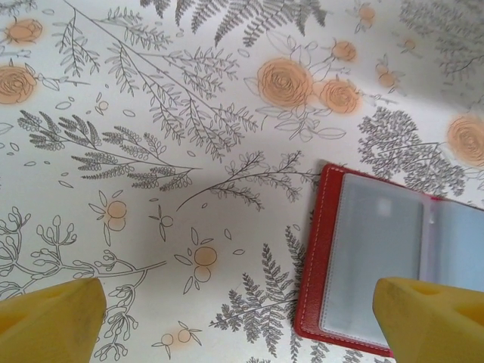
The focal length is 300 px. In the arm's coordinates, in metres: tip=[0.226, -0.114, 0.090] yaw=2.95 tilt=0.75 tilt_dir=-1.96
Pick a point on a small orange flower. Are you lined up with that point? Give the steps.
Small orange flower: at (26, 30)
Where the gripper would land if it went straight down: (225, 279)
Gap right in the image ~ -0.132 m
Gap up in the image ~ 0.156 m
Image right, in the arm's axes = (cos(yaw), sin(yaw)) = (cos(2.95), sin(2.95)) = (-0.982, 0.190)
Image up, in the arm's axes = (-sin(yaw), cos(yaw)) = (-0.190, -0.982)
Move = gap right * image right + gap up * image up = -0.132 * (-0.982, 0.190) + 0.156 * (-0.190, -0.982) = (0.100, -0.178) m
Target = tip + move = (0.226, -0.114) + (0.100, -0.178) = (0.326, -0.292) m
Distance to move = sqrt(0.100**2 + (-0.178)**2) = 0.204 m
Lined up (within 0.02 m)? 0.204 >= 0.02, so no
